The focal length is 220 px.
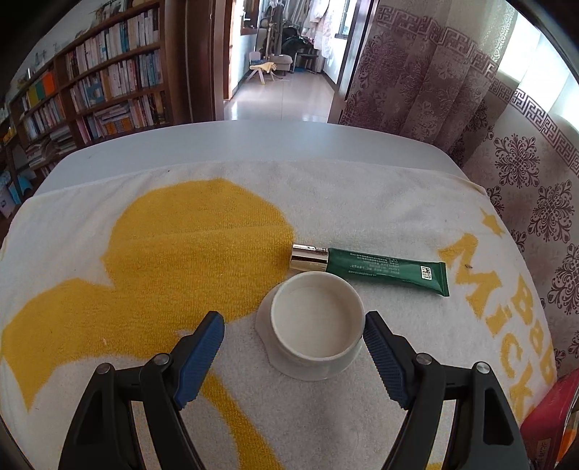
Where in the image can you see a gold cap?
[309,258]

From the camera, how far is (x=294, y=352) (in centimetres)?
9.7

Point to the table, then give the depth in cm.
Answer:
(253, 141), 24.6 cm

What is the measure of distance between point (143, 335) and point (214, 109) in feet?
4.52

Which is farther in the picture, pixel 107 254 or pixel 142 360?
pixel 107 254

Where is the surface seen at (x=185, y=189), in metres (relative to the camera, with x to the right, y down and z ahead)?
(-0.098, -0.059, 0.180)

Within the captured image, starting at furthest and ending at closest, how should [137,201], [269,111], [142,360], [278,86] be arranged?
[278,86]
[269,111]
[137,201]
[142,360]

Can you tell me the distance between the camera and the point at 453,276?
6.25 inches

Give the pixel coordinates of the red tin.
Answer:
(554, 416)

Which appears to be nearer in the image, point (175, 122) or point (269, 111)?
point (175, 122)

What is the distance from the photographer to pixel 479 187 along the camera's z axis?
0.26 m

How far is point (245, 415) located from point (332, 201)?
0.17 meters

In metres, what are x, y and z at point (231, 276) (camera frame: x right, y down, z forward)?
(-0.039, 0.014, 0.138)

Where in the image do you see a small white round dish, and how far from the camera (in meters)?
(317, 322), 0.114 meters

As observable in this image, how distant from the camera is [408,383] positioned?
0.06 meters

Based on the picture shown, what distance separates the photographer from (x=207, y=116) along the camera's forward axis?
1088mm

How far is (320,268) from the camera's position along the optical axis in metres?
0.14

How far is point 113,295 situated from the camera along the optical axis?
0.12 meters

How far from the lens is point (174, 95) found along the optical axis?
2.597 ft

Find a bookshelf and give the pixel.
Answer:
[101,87]

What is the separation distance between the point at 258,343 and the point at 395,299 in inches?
3.75

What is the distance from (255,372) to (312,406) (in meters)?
0.04
